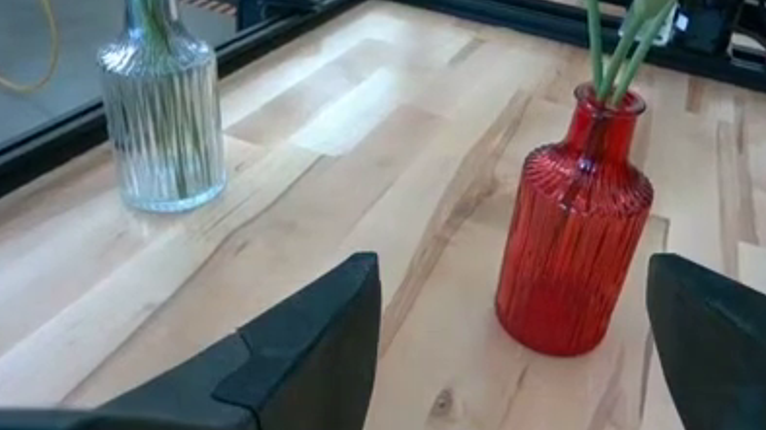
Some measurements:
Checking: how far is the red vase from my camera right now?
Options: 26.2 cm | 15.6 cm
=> 26.2 cm
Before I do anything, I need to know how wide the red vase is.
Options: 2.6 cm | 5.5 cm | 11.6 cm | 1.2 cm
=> 5.5 cm
